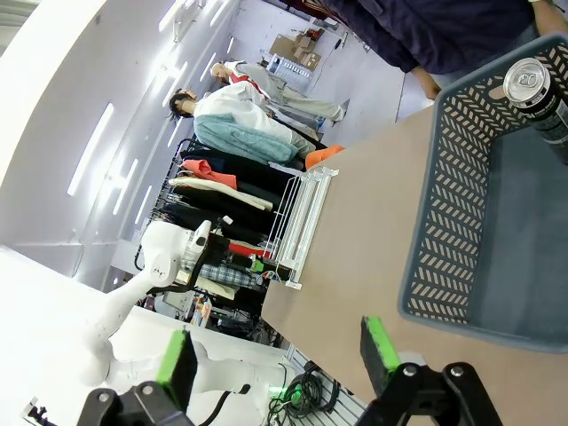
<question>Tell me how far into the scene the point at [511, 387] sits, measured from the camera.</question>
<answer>287 millimeters</answer>
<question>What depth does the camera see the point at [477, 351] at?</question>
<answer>376 millimeters</answer>
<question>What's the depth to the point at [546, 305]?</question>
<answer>266 millimeters</answer>
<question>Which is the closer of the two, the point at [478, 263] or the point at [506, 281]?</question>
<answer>the point at [506, 281]</answer>
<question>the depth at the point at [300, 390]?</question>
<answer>900 millimeters</answer>
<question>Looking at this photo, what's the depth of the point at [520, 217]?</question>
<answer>344 millimeters</answer>
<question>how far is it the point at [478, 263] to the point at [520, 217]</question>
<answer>87 millimeters</answer>
